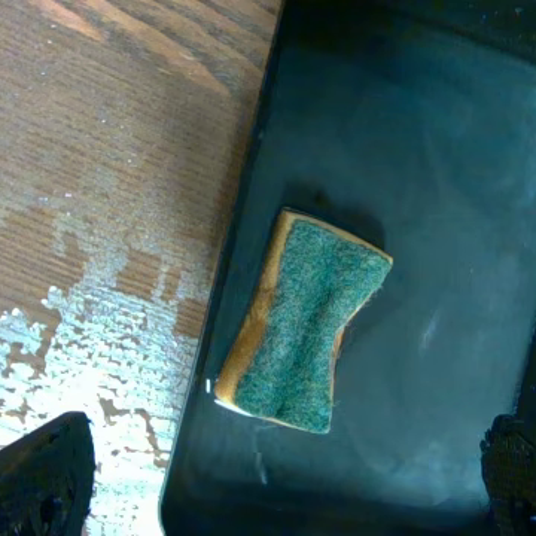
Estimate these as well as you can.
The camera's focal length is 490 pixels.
How much should the claw move across and up or down to aim at the rectangular black tray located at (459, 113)? Right 8.7 cm / up 3.5 cm.
In a straight line, how far is the sponge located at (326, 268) from the fingertips? About 12.2 cm.
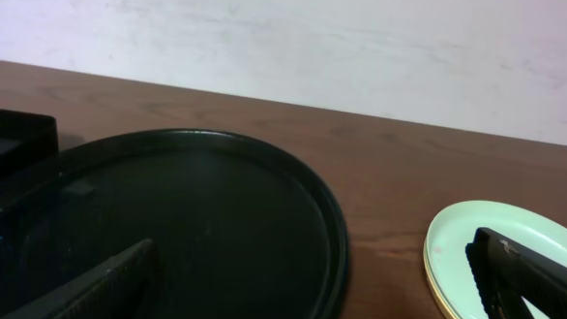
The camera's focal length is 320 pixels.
In a straight line, how far is the mint-white plate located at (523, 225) from the fingertips? About 36.1 cm.
